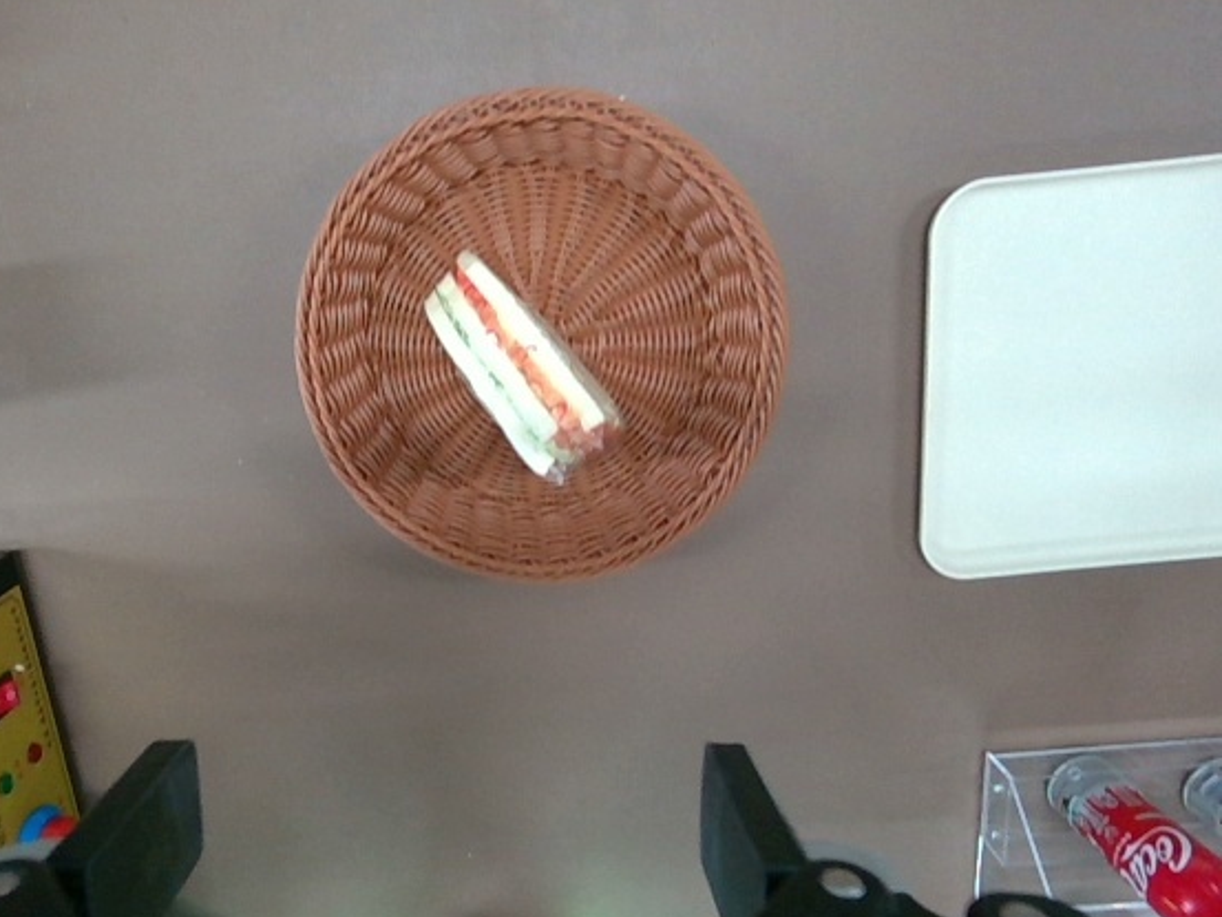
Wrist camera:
(1) How much is the width of the sandwich (centimetres)? Digits only.
Solution: 5.4
(2) Does the basket have a width larger than 14 centimetres? Write 1 for yes and 0 for no.
Solution: 1
(3) Compute the norm of the vector from the sandwich near (520, 365) to the tray near (1077, 363). (in centimetres) Digits only.
Solution: 37.6
